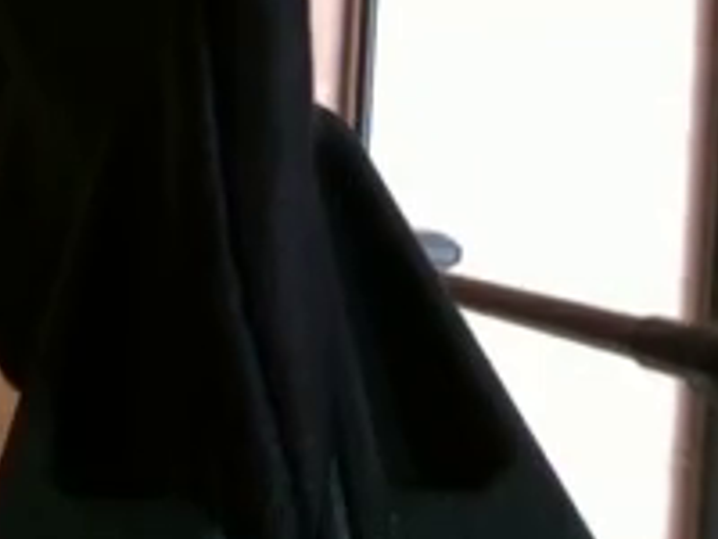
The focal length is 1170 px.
What's the distance to the spot at (529, 242) from the camera position (m)?
Answer:
1.35 meters
What's the spatial distance between the spot at (432, 41) and the spot at (529, 242) (m)?
Answer:
0.25 meters
The spot at (522, 156) — depth (m)?
Answer:
1.34 meters
What distance is the spot at (403, 26) from the camera at (m)?
Answer:
1.28 meters
What's the distance to the spot at (432, 41) from the camera position (m)?
Answer:
1.29 meters
How far is the spot at (493, 156) from me, looking through this camera (m)?
Answer:
1.33 meters
